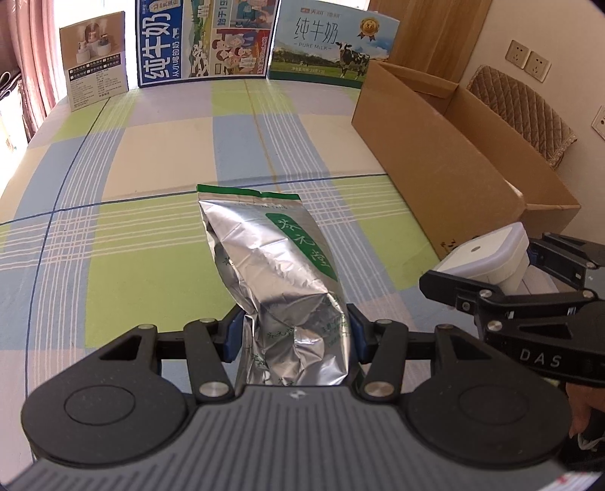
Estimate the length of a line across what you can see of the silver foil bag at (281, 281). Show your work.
True size ≈ 5.3 cm
Edges: (230, 292), (335, 271)
Apparent size = √((335 − 230)² + (292 − 271)²) = 107 px
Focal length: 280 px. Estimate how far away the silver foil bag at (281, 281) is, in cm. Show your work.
Depth = focal length × true size / apparent size = 280 × 5.3 / 107 = 13.9 cm
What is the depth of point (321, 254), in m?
0.147
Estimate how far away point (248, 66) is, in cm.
50.9
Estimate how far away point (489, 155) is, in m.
0.400
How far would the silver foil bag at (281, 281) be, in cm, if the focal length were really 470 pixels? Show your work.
Depth = focal length × true size / apparent size = 470 × 5.3 / 107 = 23.3 cm
